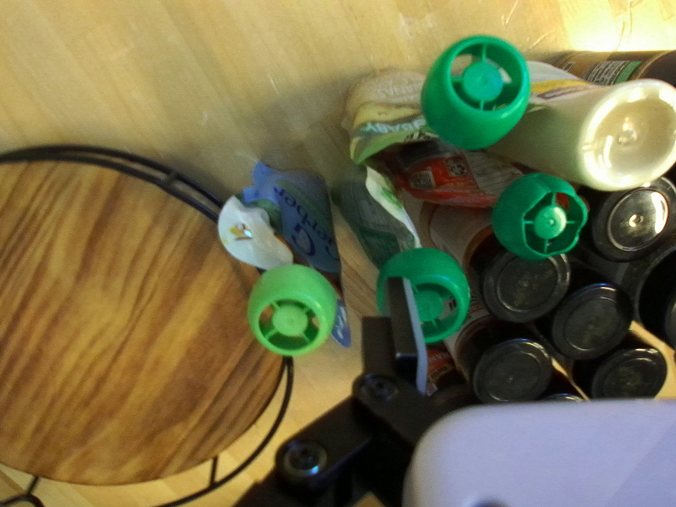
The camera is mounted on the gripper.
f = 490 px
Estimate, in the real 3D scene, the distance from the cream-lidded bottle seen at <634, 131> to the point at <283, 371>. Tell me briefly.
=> roughly 24.5 cm
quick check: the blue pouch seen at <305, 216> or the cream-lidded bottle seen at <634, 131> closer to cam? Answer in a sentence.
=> The cream-lidded bottle is in front.
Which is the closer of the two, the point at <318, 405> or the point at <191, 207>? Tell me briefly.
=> Should be the point at <191, 207>.
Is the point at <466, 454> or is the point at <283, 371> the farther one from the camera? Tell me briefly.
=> the point at <283, 371>
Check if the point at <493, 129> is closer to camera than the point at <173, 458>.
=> Yep
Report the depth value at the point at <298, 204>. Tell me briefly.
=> Roughly 25.0 cm.
